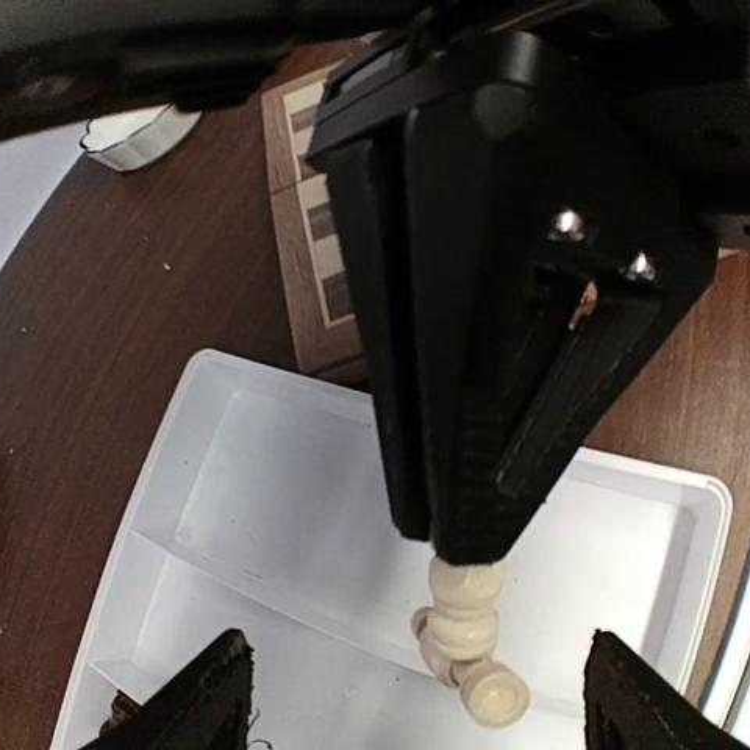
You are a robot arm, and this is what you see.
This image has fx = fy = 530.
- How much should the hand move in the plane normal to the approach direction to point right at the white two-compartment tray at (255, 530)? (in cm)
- 9 centimetres to the left / 9 centimetres down.
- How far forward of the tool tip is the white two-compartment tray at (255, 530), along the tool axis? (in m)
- 0.14 metres.
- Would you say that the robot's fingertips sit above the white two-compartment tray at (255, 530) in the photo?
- No.
